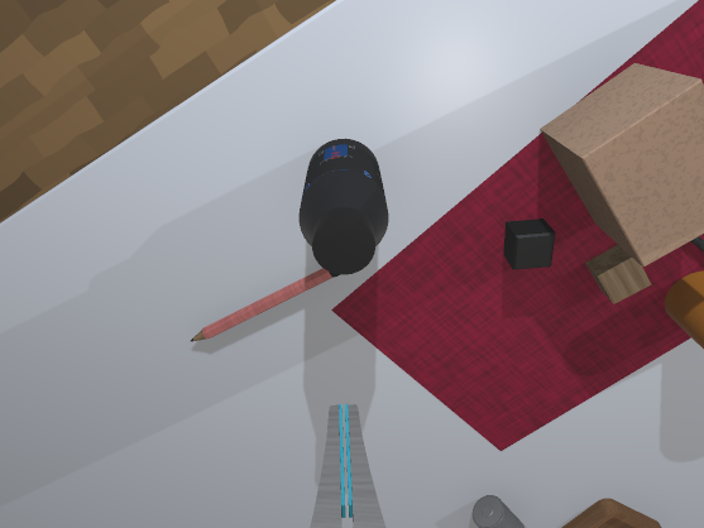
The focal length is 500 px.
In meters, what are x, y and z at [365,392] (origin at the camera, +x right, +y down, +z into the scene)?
(0.012, 0.108, 0.423)

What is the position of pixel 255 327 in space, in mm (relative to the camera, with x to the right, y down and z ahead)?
(-75, 50, 390)

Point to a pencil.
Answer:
(264,303)

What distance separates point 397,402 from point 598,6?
1.026 feet

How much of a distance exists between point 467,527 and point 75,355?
1.342 feet

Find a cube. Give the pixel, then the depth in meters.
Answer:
(528, 244), 0.331 meters

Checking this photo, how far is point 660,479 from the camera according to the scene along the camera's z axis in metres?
0.48

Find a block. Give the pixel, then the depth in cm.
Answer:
[618, 274], 35.0 cm

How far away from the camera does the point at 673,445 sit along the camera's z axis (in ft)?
1.50

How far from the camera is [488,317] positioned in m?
0.39

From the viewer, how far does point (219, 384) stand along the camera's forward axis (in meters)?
0.42

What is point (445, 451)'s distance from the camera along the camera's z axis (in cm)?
45.8

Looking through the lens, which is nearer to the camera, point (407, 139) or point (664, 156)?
point (664, 156)

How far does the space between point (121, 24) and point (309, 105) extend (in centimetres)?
70.7

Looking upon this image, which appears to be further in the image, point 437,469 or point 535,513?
point 535,513

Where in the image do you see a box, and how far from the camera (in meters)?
(649, 161), 0.266 meters

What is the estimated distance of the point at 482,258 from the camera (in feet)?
1.20

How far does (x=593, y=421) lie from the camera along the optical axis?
1.450 ft

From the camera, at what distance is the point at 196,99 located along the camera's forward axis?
310 mm

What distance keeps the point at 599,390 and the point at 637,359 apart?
4.0cm

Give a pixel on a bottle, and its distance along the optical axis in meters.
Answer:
(343,206), 0.245 meters

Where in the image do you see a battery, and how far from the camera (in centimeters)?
[503, 527], 46.1 centimeters

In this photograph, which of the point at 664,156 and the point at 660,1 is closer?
the point at 664,156
